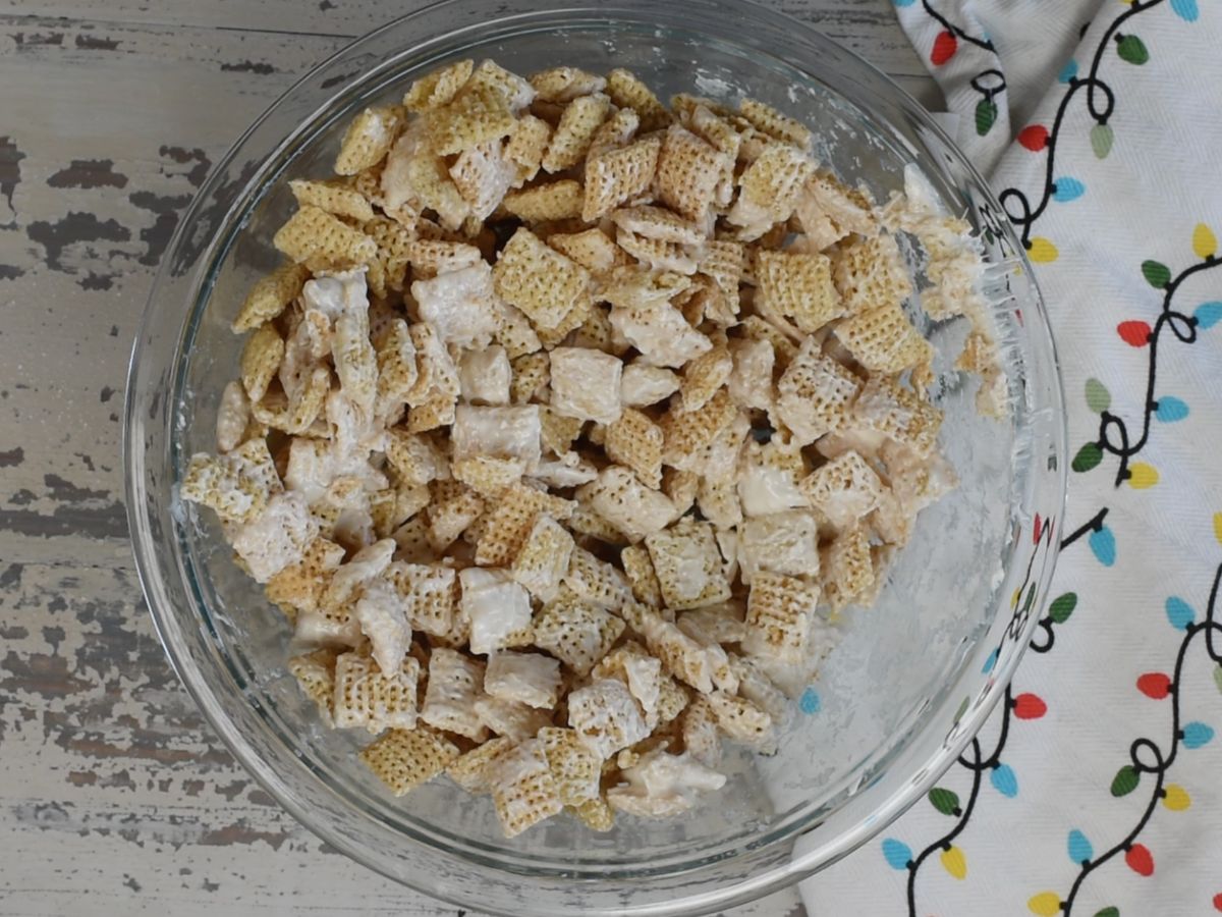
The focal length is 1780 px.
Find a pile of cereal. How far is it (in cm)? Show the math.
Position in the image: (578, 434)
Opposite edges: (365, 758), (792, 122)
Span in the image = sqrt((792 - 365)^2 + (758 - 122)^2) = 766 px
Actual span: about 20.0 cm
Distance = focal length * actual span / span in the image = 1780 * 20.0 / 766 = 46.5 cm
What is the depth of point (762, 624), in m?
0.474
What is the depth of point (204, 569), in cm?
47.8
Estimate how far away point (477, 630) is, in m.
0.468
